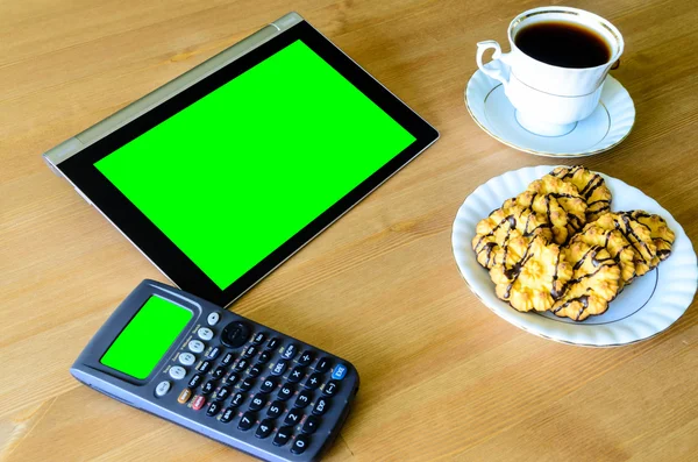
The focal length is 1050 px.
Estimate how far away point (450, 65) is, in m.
0.975
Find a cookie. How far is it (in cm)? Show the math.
Position in the image: (533, 277)
Endpoints: (501, 299), (563, 255)
Apparent span = sqrt((563 - 501)**2 + (299 - 255)**2) = 76 px
Physical span ~ 5.6 cm
Depth = focal length * physical span / apparent span = 1050 * 5.6 / 76 = 77.4 cm
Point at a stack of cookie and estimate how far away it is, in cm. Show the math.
Position in the image: (568, 246)
Endpoints: (475, 250), (672, 239)
Apparent span = sqrt((672 - 475)**2 + (250 - 239)**2) = 197 px
Physical span ~ 14.8 cm
Depth = focal length * physical span / apparent span = 1050 * 14.8 / 197 = 78.9 cm
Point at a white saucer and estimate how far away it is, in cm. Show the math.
Position in the image: (561, 146)
Endpoints: (468, 111), (631, 128)
Apparent span = sqrt((631 - 468)**2 + (128 - 111)**2) = 164 px
Physical span ~ 14.3 cm
Depth = focal length * physical span / apparent span = 1050 * 14.3 / 164 = 91.6 cm
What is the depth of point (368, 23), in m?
1.021
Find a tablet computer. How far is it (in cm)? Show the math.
Position in the image: (243, 156)
Endpoints: (100, 208), (404, 104)
Apparent span = sqrt((404 - 100)**2 + (208 - 104)**2) = 321 px
Physical span ~ 26.2 cm
Depth = focal length * physical span / apparent span = 1050 * 26.2 / 321 = 85.7 cm
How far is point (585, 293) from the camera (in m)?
0.762
